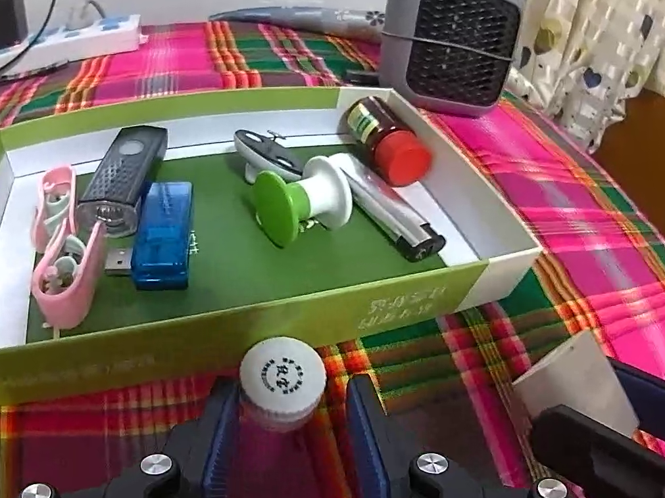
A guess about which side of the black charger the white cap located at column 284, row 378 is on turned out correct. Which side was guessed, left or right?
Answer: right
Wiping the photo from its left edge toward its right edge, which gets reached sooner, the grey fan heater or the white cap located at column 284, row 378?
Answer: the white cap
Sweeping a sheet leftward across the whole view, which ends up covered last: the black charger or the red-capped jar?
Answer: the black charger
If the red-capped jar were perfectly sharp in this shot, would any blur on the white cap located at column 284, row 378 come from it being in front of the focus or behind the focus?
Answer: in front of the focus
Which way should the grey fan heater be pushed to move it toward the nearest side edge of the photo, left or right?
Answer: right
